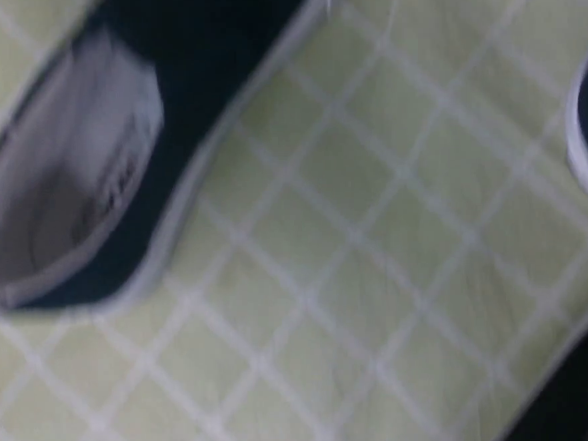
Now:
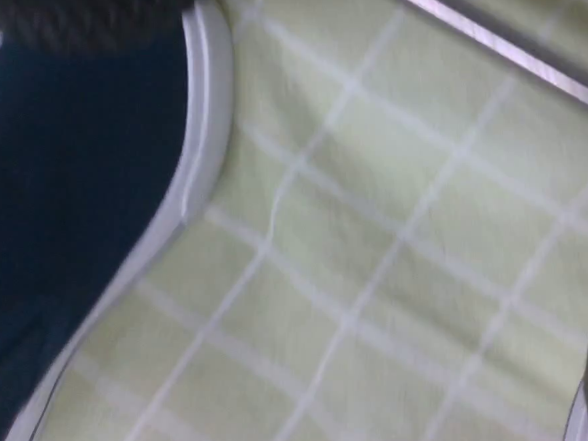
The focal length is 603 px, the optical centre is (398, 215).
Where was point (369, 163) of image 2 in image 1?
out of view
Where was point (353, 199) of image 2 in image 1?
[454, 9]
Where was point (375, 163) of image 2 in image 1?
out of view
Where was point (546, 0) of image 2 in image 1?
out of view
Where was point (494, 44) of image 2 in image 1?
out of view
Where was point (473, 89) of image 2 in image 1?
out of view
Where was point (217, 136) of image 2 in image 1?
out of view
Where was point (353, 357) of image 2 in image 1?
[442, 133]
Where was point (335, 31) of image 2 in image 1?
out of view
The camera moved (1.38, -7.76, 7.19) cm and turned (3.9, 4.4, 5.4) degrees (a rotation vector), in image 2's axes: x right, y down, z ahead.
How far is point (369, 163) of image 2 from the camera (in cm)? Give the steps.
In image 1: out of view, so can't triangulate
Depth by eye ≈ 24.3 cm
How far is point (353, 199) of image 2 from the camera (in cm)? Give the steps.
In image 1: (454, 9)
Lens distortion: small
With the camera's turn undone = (454, 9) rotated by (-3.9, -4.4, -5.4) degrees = (390, 52)
Shift in y = 52 - 199 = -147 px
Pixels from centre = 52 - 215 = -163 px
Depth = (focal length · move down - pixels from centre · move ahead) / shift = (603 · (-7.76) - (-163) · 7.19) / (-147) = (-4679.28 - (-1171.97)) / (-147) = -3507.31 / (-147) = 23.9 cm
